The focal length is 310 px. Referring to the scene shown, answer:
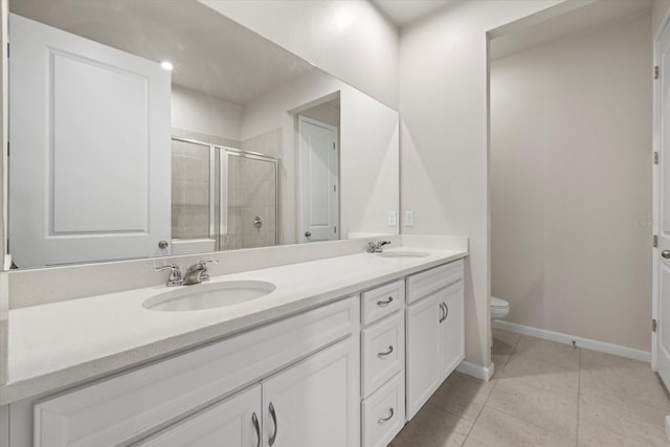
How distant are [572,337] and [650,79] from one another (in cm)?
203

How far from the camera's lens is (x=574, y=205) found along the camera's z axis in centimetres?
254

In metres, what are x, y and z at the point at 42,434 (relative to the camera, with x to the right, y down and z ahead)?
(-0.48, 0.34, 0.50)

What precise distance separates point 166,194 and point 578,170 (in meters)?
2.96

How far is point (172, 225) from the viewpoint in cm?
118

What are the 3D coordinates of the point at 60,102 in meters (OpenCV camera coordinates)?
(-0.82, -0.36, 0.92)

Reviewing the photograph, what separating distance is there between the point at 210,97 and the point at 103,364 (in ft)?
3.58

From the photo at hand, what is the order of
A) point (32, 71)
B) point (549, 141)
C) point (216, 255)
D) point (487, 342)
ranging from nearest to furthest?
point (32, 71), point (216, 255), point (487, 342), point (549, 141)

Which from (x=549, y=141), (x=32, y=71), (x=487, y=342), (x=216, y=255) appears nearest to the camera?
(x=32, y=71)

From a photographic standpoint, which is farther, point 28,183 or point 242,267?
point 242,267

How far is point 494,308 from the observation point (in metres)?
2.37

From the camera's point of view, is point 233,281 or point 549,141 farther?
point 549,141

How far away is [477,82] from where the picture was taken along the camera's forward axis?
205cm

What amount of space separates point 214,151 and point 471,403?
1.92m

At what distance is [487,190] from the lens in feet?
6.59

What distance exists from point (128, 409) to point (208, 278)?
0.62 meters

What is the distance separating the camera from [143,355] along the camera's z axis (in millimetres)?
595

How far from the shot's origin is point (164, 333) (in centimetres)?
64

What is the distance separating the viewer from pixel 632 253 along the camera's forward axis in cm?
230

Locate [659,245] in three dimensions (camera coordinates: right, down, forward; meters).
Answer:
(2.05, 0.14, 1.96)

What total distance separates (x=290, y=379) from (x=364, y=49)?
80.0 inches

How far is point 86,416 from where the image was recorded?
0.54 m

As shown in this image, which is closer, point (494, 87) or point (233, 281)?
point (233, 281)
